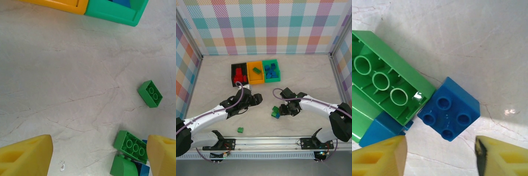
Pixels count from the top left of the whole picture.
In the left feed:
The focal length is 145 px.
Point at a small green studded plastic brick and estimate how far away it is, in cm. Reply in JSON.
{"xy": [150, 94], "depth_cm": 28.9}
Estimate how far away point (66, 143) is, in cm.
20.2
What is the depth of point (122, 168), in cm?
21.4
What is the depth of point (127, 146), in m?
0.229
